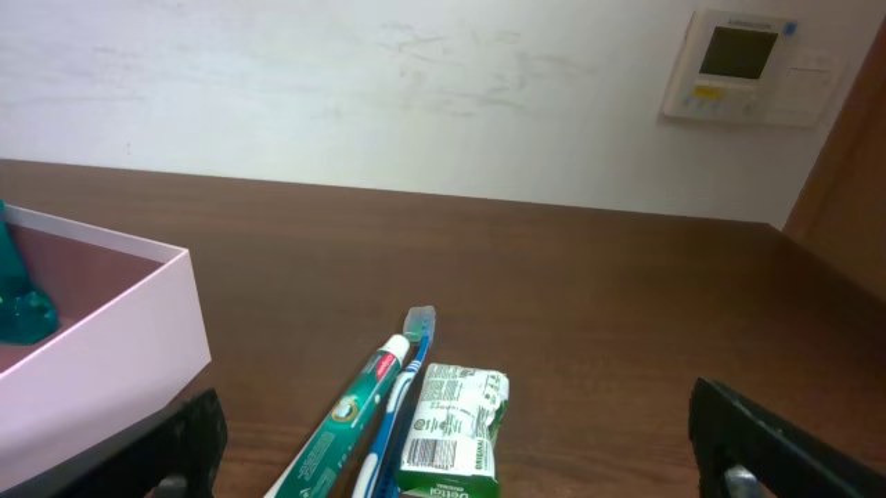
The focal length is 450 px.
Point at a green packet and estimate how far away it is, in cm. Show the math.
Pixel: (447, 458)
Edges: (409, 428), (496, 436)
Size in the image = √((496 − 409)² + (436 − 428)²) = 87 px
True size ≈ 4.9 cm
Distance = focal length × true size ÷ size in the image = 450 × 4.9 ÷ 87 = 25.3 cm
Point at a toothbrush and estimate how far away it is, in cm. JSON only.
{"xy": [420, 323], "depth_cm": 36.2}
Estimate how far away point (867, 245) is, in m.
0.545
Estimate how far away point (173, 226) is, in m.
0.479
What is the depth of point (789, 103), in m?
0.578
